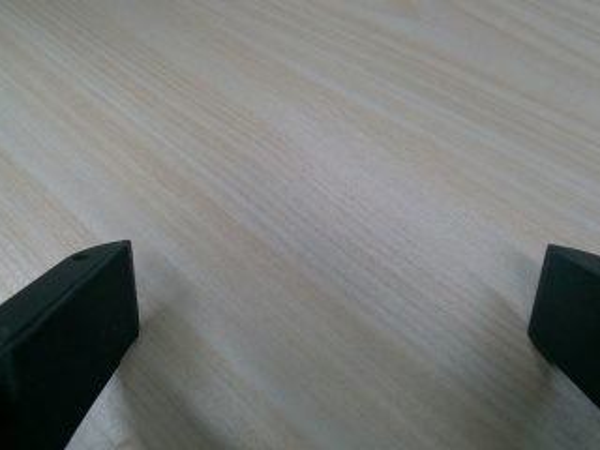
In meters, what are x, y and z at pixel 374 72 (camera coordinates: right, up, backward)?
(0.025, 0.051, -0.136)

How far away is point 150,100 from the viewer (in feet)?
0.423

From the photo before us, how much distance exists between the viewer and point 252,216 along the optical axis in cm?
11.1

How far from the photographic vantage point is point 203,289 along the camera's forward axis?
0.102 m

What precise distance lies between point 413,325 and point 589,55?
0.386 ft

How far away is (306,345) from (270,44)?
10.2 cm

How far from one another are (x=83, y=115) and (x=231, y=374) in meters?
0.092

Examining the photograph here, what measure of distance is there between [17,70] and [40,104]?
19 mm

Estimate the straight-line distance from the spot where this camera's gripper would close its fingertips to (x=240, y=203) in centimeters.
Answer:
2.6

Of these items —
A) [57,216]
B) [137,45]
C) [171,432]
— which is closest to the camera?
[171,432]

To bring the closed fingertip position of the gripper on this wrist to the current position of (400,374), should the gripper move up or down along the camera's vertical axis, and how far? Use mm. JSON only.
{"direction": "down", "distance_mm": 28}

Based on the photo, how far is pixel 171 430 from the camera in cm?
8.8

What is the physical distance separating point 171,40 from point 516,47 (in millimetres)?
120

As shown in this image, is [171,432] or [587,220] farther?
[587,220]

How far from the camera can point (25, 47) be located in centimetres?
13.9

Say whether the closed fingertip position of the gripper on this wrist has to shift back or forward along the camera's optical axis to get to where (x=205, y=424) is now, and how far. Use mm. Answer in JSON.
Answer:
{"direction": "back", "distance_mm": 24}

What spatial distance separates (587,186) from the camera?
0.117m

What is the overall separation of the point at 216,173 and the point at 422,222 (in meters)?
0.059

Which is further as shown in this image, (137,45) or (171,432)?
(137,45)

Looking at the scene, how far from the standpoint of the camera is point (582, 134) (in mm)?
126

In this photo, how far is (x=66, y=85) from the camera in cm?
13.1

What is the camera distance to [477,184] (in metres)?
0.117

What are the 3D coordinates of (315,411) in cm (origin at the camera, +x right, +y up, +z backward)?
(0.3, -4.1, -9.0)

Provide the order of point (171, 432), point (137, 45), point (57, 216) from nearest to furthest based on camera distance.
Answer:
point (171, 432)
point (57, 216)
point (137, 45)

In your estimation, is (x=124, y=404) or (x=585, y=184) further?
(x=585, y=184)

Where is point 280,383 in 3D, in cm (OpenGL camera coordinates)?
(-0.4, -3.6, -9.2)

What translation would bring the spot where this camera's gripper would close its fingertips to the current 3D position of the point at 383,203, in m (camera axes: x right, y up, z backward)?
(0.016, 0.012, -0.001)
